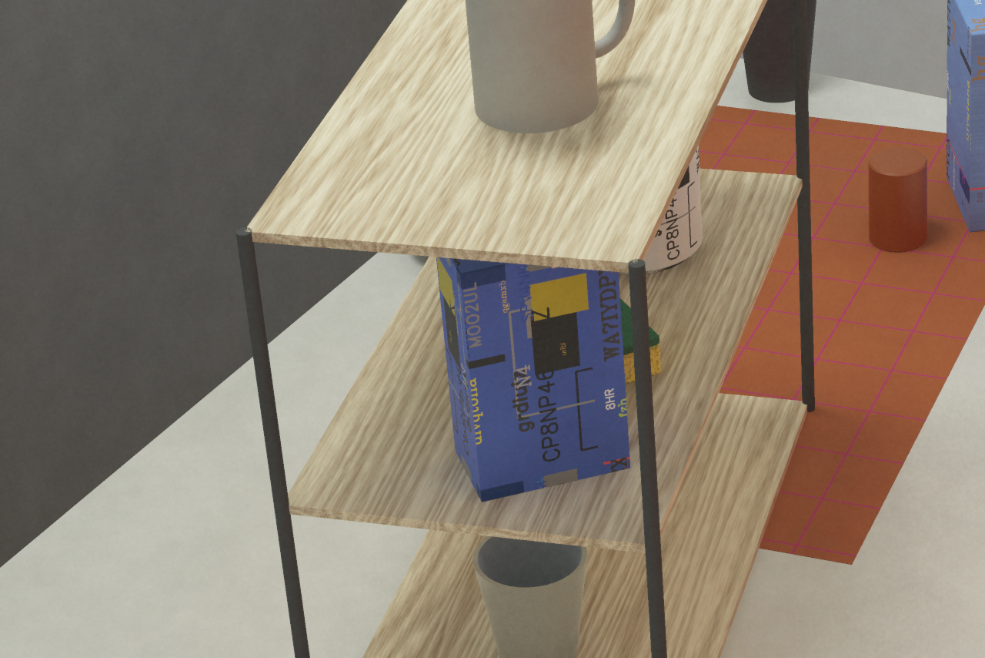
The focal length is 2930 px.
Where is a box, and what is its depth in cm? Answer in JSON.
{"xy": [533, 374], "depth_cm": 171.3}
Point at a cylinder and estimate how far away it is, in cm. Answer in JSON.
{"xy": [897, 199], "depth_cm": 231.8}
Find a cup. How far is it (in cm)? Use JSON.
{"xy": [532, 595], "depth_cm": 186.0}
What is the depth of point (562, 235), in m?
1.63
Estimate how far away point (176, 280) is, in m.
2.61
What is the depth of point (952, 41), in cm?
235.6
